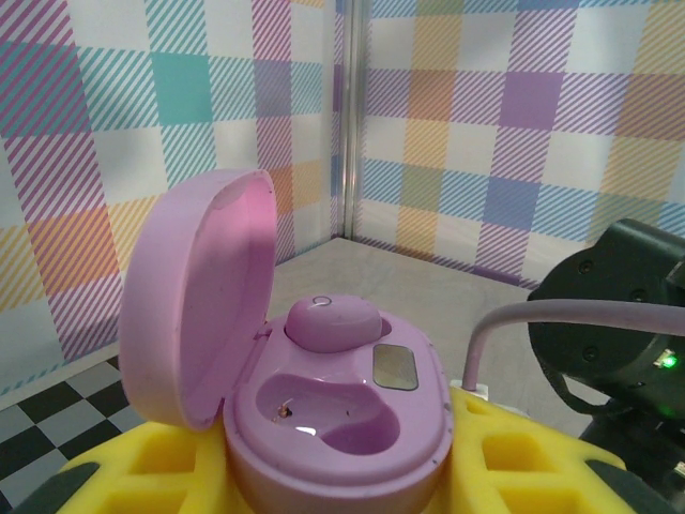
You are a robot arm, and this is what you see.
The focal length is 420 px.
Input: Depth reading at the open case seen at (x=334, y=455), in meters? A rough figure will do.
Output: 0.06
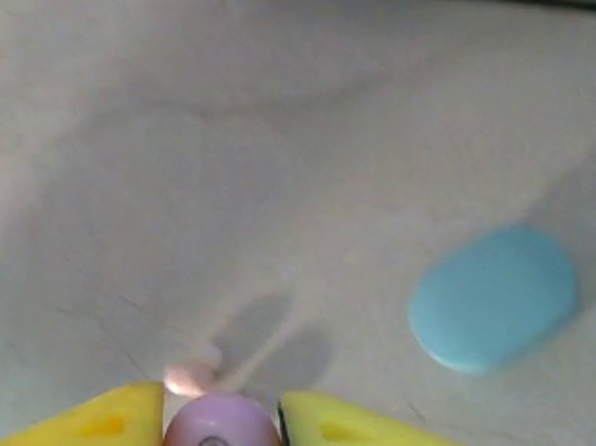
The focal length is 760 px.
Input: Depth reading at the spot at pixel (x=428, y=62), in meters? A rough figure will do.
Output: 0.35
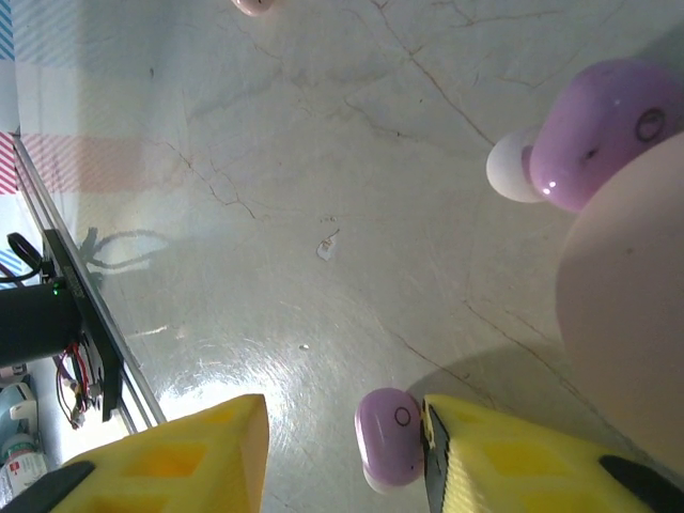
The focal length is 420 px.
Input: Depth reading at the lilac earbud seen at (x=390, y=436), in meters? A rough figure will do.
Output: 0.09
